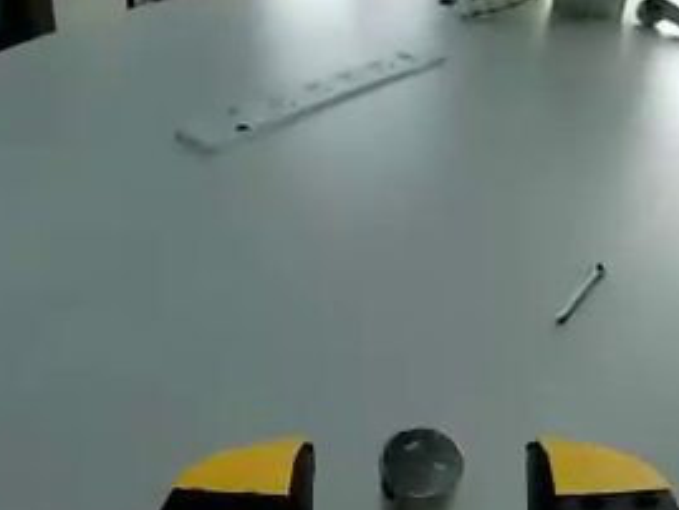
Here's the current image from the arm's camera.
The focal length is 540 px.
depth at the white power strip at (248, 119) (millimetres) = 413
